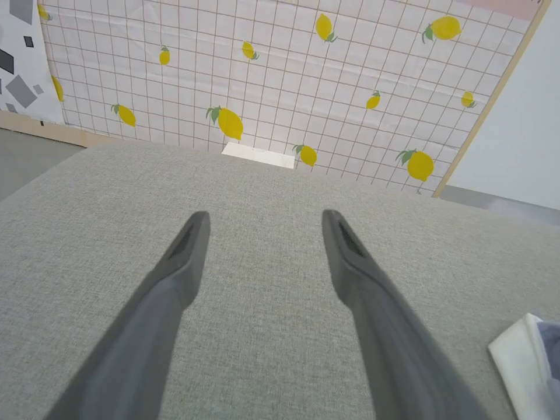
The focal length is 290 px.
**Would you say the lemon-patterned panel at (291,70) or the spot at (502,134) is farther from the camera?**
the spot at (502,134)

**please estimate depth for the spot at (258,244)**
0.252 m

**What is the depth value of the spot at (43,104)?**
0.858 m

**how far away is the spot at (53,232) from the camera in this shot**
0.222 m

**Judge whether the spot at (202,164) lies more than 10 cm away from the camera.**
yes

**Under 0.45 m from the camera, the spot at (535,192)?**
no

